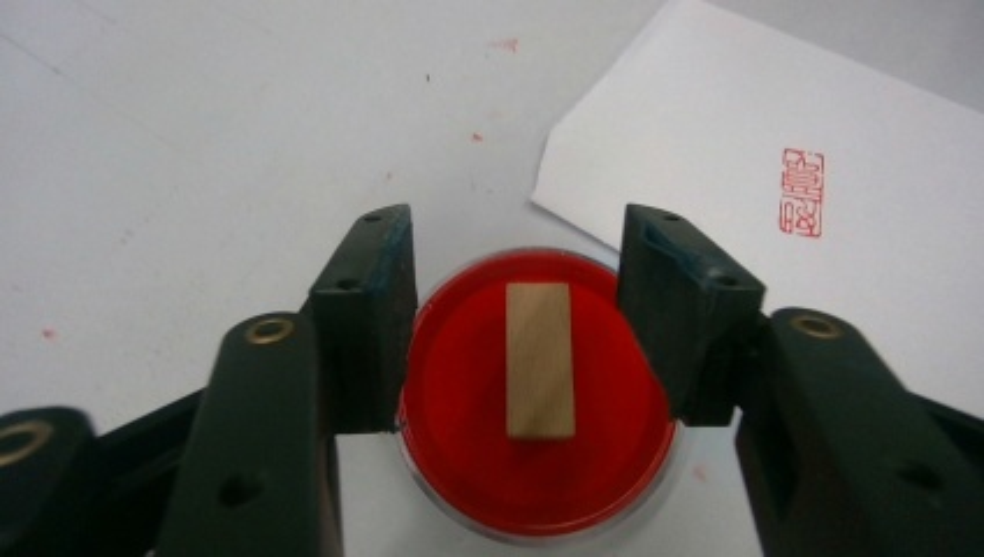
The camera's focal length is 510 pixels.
* **the small wooden block at pixel 537,302 breadth (cm):** 1.5
* **physical length of the small wooden block at pixel 537,302 (cm):** 3.5
* **closest to lens, the white paper sheet at pixel 722,98 or the small wooden block at pixel 537,302:** small wooden block
